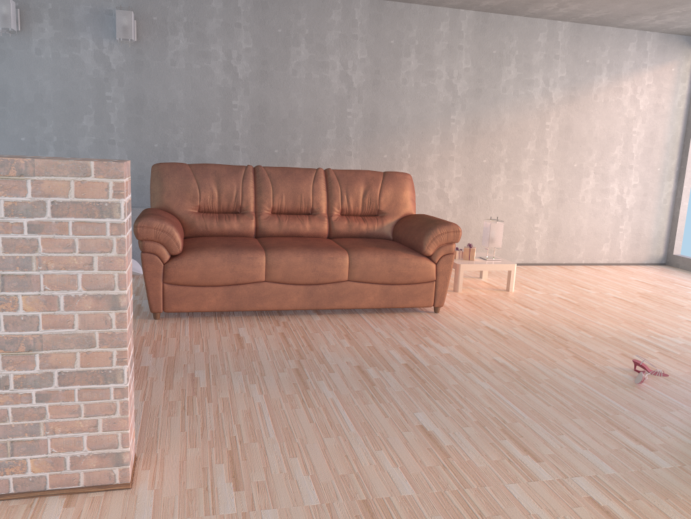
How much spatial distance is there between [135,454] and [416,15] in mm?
4747

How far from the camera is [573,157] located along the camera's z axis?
6267 millimetres

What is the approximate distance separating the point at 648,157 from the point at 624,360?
12.6 feet

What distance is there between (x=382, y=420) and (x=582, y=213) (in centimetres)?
470

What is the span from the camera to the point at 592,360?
11.3 feet

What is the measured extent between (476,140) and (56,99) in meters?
3.84

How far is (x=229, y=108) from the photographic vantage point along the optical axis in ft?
17.4

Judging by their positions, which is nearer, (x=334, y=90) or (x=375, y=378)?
(x=375, y=378)

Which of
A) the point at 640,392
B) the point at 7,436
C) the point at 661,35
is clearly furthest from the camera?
the point at 661,35

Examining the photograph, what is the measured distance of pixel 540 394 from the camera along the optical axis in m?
2.91

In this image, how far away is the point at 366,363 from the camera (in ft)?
10.6

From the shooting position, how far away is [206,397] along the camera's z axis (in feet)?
8.82

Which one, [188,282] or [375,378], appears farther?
[188,282]

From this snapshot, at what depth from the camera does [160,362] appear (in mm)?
3081

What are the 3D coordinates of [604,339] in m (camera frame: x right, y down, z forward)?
(1.67, 0.52, 3.86)

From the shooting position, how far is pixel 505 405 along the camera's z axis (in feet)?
9.06

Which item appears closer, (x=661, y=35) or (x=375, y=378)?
(x=375, y=378)

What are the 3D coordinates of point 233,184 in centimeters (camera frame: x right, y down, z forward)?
(-83, -56, 445)

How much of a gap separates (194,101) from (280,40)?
36.6 inches

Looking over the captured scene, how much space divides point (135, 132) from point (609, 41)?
4742 mm

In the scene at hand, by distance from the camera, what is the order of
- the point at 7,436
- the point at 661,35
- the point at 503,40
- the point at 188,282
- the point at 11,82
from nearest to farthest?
1. the point at 7,436
2. the point at 188,282
3. the point at 11,82
4. the point at 503,40
5. the point at 661,35

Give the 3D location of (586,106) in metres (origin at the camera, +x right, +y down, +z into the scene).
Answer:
(2.50, -1.58, 6.19)

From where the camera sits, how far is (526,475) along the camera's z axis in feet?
7.11
